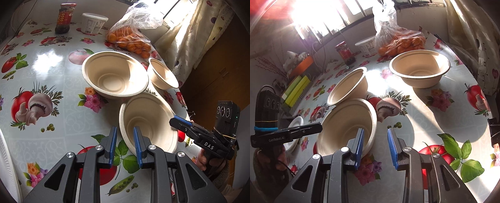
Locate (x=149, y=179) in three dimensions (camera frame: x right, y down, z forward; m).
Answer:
(0.050, 0.149, 0.143)

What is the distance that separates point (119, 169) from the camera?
13.5 cm

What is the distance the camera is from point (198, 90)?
0.748 m

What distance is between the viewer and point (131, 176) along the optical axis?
0.445 feet

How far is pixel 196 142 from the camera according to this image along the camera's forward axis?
121mm

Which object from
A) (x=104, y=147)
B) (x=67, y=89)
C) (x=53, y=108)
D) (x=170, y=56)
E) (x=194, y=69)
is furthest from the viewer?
(x=194, y=69)

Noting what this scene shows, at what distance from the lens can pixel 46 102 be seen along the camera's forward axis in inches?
5.10

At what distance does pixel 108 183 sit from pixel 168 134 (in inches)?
5.83

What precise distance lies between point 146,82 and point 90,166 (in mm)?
172

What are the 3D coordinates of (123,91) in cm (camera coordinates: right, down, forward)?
(-0.2, -2.9, 20.9)

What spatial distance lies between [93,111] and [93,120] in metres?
0.017

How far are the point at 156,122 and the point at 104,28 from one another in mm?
555

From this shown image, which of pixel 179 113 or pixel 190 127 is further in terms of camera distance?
pixel 179 113

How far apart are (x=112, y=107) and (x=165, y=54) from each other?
694mm

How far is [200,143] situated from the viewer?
11.2cm

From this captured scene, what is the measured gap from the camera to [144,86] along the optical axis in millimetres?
178

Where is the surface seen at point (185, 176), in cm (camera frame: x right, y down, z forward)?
(4.0, 4.8, 4.0)

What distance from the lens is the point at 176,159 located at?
0.205 ft

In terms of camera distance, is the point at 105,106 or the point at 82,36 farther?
the point at 82,36

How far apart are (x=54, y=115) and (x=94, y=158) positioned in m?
0.116

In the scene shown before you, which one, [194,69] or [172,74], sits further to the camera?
[194,69]

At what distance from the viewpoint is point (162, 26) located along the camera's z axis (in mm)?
490

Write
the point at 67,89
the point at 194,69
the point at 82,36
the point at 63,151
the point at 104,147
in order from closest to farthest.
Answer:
1. the point at 104,147
2. the point at 63,151
3. the point at 67,89
4. the point at 82,36
5. the point at 194,69
